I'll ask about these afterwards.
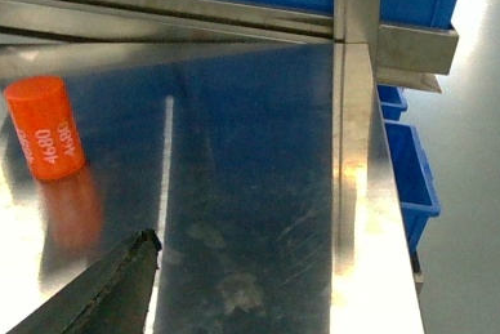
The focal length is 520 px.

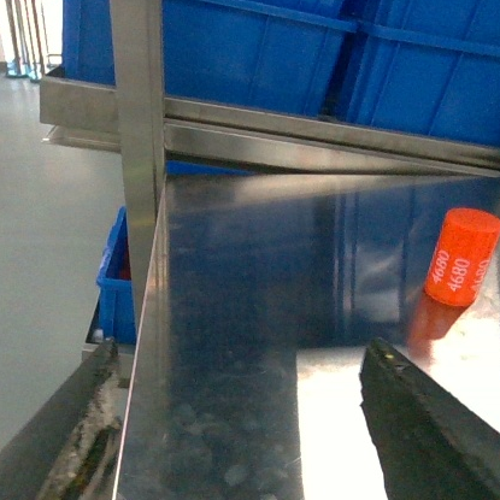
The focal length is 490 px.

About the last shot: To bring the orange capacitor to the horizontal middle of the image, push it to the left.
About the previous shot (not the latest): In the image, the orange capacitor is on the left.
